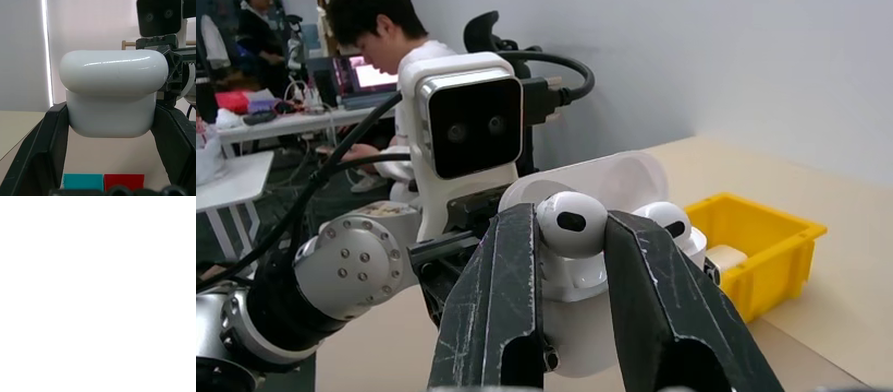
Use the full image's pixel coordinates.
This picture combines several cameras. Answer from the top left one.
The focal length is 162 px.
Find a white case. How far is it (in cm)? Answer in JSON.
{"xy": [112, 93], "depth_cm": 7.7}
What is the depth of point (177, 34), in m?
0.147
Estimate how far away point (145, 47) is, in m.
0.150
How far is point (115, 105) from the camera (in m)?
0.086
